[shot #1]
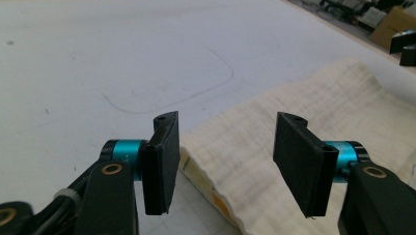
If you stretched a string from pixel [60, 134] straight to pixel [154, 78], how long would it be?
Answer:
0.098 meters
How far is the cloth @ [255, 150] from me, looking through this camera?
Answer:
0.182 meters
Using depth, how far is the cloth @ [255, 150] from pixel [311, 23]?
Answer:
0.396 meters
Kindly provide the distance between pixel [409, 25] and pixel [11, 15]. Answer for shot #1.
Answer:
3.165 meters
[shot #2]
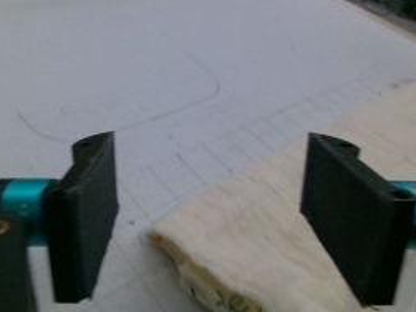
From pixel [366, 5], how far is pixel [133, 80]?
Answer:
3.194 meters
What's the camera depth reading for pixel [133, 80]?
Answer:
0.244 meters
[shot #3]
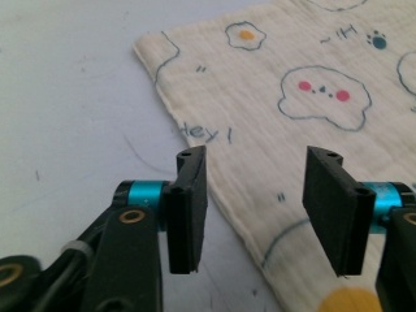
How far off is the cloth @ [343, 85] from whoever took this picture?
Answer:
0.165 meters
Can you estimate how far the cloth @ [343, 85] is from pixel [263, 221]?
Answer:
0.103 meters
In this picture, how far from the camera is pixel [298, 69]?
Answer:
0.172 meters
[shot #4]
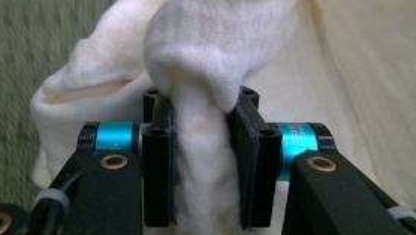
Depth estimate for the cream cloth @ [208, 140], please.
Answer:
0.094 meters
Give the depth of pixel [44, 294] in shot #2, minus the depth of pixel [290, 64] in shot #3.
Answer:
-0.045 meters
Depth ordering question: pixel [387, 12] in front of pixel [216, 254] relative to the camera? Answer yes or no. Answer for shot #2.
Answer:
No
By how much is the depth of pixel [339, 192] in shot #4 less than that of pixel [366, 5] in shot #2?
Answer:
2.856 meters
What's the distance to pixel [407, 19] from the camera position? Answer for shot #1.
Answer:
2.301 meters
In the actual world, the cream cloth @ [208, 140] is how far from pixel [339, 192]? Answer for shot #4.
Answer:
0.038 meters
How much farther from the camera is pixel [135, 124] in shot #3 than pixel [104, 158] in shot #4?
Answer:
0.079 meters
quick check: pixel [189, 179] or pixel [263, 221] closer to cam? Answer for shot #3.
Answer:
Pixel [189, 179]
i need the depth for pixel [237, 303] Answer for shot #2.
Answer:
0.131 meters
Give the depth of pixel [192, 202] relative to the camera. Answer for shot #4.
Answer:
0.089 meters
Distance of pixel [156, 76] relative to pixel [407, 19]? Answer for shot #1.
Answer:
3.084 meters
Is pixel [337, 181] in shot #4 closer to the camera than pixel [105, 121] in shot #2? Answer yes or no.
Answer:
Yes
